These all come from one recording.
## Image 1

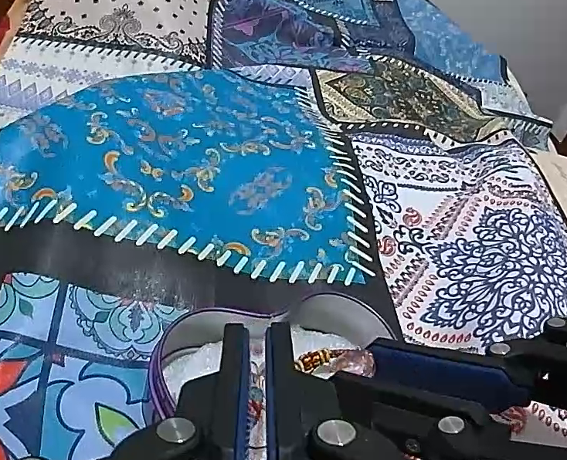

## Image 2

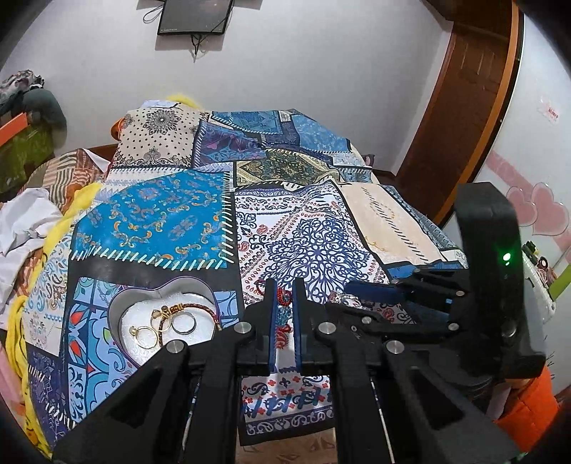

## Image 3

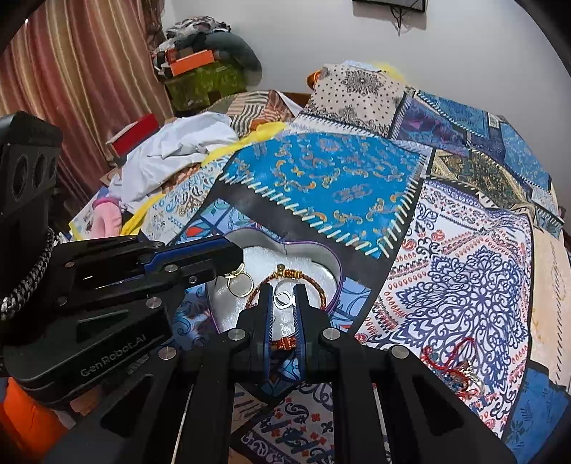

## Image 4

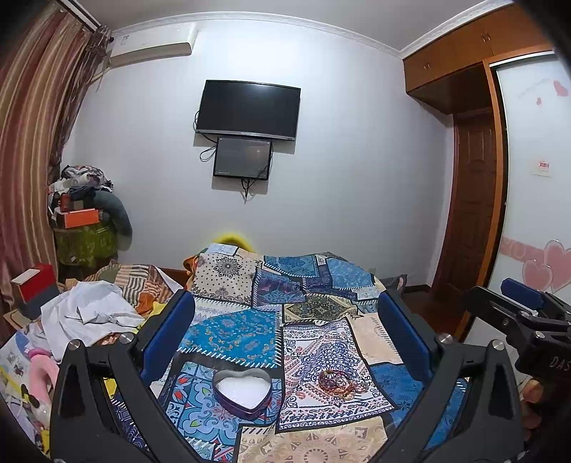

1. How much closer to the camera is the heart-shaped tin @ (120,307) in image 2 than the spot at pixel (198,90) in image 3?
101.1 centimeters.
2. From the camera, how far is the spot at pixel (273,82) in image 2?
120.1 centimeters.
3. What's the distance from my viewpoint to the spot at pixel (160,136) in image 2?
44.6 centimeters.
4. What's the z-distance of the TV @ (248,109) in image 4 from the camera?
139.4 centimeters.
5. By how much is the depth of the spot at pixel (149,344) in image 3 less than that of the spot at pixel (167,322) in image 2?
8.6 centimeters.
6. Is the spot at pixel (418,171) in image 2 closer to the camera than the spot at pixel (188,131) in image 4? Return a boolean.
False
